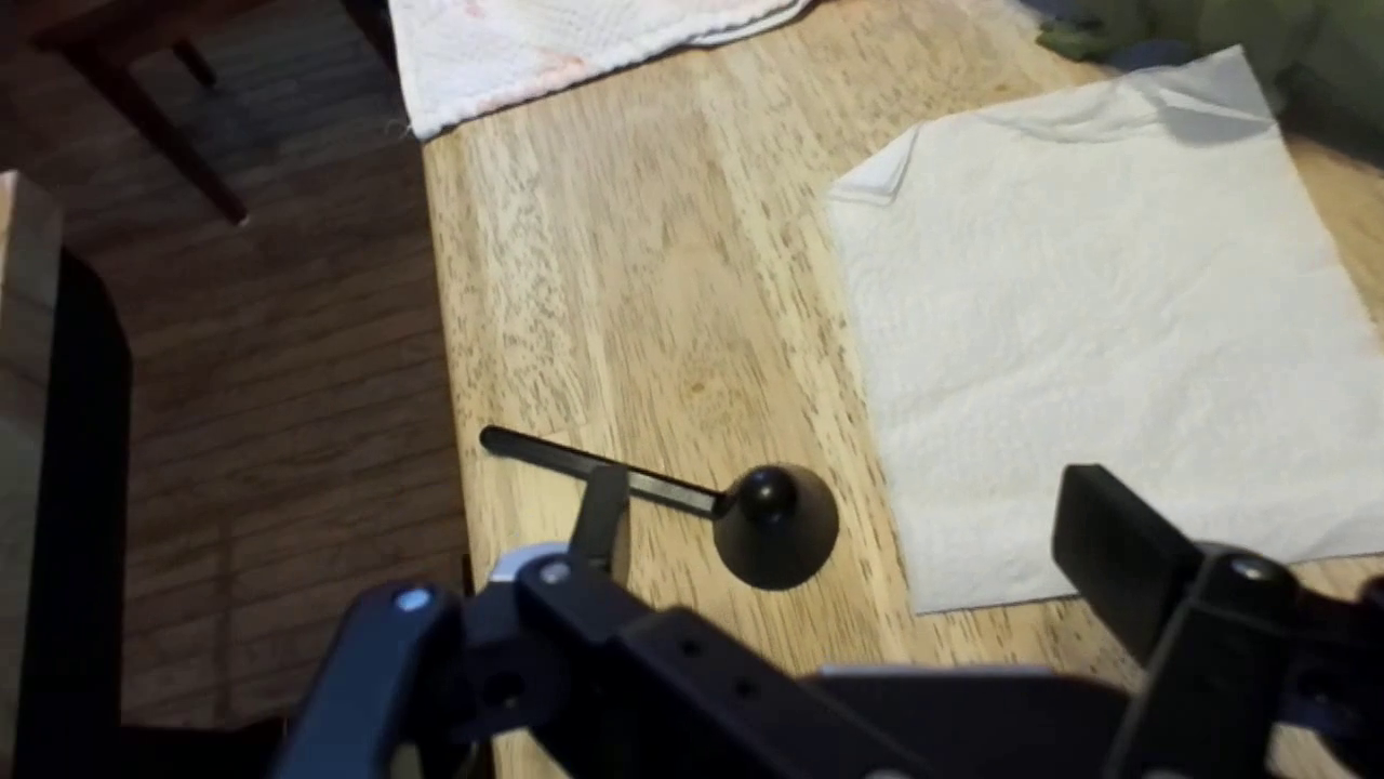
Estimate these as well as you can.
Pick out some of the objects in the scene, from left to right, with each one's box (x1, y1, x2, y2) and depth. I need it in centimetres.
- white cloth: [390, 0, 811, 140]; 31.5 cm
- black coffee scoop: [480, 425, 839, 590]; 20.8 cm
- white cloth: [827, 49, 1384, 612]; 23.6 cm

